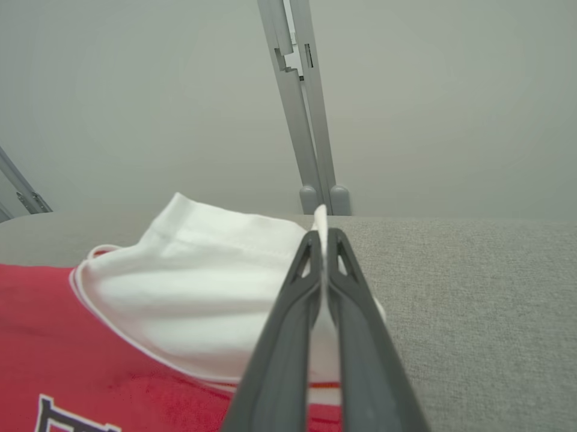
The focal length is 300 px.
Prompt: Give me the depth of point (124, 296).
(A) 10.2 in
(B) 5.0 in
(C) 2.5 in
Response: B

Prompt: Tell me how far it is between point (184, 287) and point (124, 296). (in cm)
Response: 2.7 cm

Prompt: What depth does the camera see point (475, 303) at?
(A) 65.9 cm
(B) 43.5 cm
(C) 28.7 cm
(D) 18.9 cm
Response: D

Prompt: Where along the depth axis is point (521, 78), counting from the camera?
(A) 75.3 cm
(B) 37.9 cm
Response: B

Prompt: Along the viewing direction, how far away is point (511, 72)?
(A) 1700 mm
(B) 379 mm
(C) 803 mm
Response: B

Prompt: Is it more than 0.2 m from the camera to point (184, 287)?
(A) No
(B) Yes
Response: A

